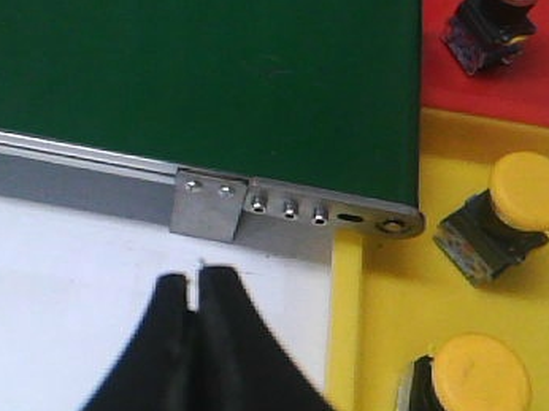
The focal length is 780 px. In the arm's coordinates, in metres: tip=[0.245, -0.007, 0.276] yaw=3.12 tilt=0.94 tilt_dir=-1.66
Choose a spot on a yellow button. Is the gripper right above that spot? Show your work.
Yellow button: pixel (478, 378)
Where the gripper would land: below the image
Offset right in the image ≈ 0.120 m
Offset up in the image ≈ 0.045 m
Image right, in the arm's axes = (cos(yaw), sin(yaw)) = (cos(3.12), sin(3.12)) = (-1.000, 0.022)
Image up, in the arm's axes = (-sin(yaw), cos(yaw)) = (-0.022, -1.000)
Move = offset right × image right + offset up × image up = 0.120 × (-1.000, 0.022) + 0.045 × (-0.022, -1.000) = (-0.121, -0.042) m
New position = tip + move = (0.245, -0.007) + (-0.121, -0.042) = (0.124, -0.049) m
Distance to move = √((-0.121)² + (-0.042)²) = 0.128 m
Lined up (within 0.02 m)? 0.128 ≥ 0.02, so no
